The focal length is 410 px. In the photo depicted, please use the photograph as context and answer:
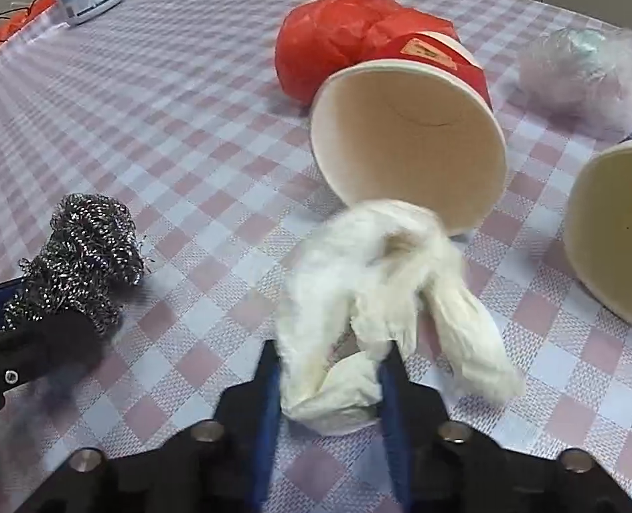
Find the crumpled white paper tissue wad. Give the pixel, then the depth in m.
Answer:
[363,295], 0.126 m

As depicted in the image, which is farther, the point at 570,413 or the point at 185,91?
the point at 185,91

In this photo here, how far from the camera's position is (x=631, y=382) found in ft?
0.34

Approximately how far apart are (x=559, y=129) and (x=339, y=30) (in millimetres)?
128

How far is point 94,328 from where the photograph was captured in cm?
13.8

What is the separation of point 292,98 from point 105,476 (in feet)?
0.75

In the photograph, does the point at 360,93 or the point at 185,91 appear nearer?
the point at 360,93

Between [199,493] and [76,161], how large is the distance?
270mm

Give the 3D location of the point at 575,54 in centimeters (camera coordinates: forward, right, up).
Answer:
(15.8, 13.0, 10.1)

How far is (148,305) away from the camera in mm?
164

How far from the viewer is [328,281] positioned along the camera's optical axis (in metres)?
0.12

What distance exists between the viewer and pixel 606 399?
0.343 feet

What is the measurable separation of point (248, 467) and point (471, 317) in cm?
8.0

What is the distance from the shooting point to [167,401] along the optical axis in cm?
13.6

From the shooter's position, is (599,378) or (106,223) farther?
(106,223)

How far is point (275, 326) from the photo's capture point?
0.12 metres

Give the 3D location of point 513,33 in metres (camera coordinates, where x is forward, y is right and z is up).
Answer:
(0.261, 0.154, 0.174)

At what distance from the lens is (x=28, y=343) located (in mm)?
114
